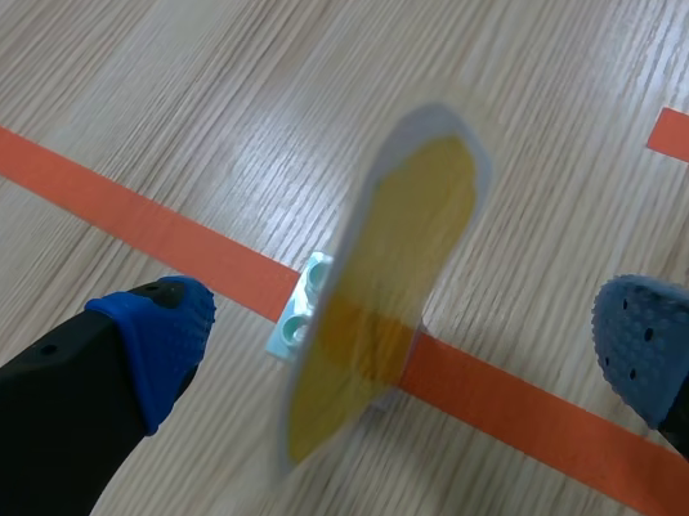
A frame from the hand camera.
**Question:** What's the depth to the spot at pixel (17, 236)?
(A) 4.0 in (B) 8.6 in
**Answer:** B

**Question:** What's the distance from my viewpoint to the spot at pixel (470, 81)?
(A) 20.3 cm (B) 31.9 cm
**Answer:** A

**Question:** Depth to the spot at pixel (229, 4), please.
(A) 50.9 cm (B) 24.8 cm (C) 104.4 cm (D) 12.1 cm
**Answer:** B

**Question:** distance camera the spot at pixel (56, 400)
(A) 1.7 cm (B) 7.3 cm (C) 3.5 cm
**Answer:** B

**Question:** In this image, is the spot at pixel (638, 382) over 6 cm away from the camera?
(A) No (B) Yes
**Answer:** B

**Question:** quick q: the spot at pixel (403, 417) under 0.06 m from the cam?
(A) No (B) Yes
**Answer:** A

